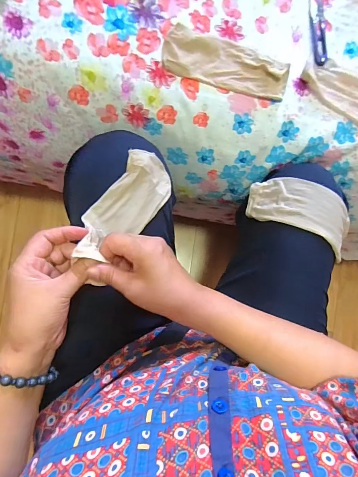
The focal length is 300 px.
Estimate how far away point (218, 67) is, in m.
0.411
